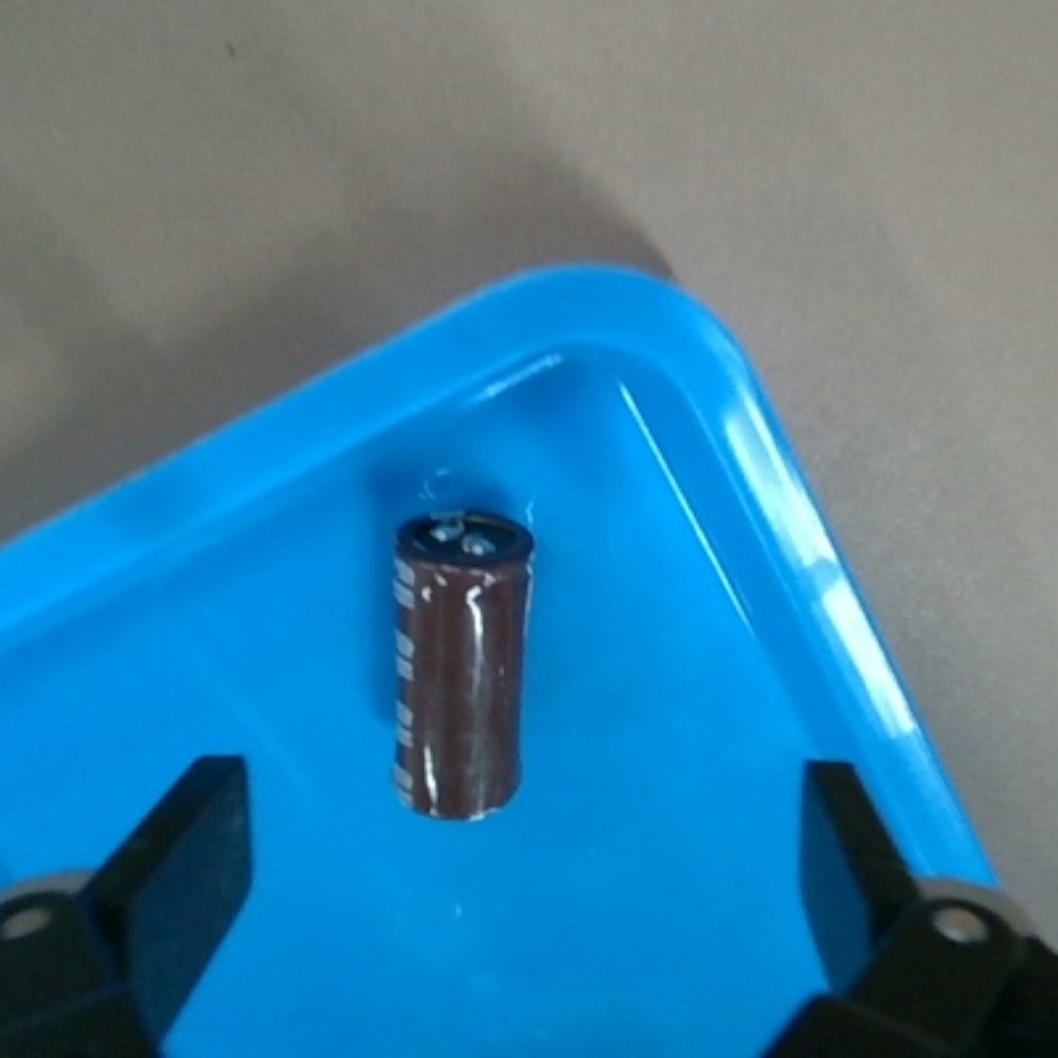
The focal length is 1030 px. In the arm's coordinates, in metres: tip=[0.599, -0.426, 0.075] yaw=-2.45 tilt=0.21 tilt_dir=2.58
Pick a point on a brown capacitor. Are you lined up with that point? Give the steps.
Brown capacitor: at (457, 666)
Where the gripper would land: (521, 660)
Offset right in the picture ~ -0.014 m
Offset up in the picture ~ 0.001 m
Picture right, in the arm's axes = (cos(yaw), sin(yaw)) = (cos(-2.45), sin(-2.45)) = (-0.770, -0.638)
Picture up, in the arm's axes = (-sin(yaw), cos(yaw)) = (0.638, -0.770)
Move = offset right * picture right + offset up * picture up = -0.014 * (-0.770, -0.638) + 0.001 * (0.638, -0.770) = (0.011, 0.008) m
New position = tip + move = (0.599, -0.426) + (0.011, 0.008) = (0.610, -0.418) m
Distance to move = sqrt(0.011**2 + 0.008**2) = 0.014 m
Lined up (within 0.02 m)? 0.014 < 0.02, so yes
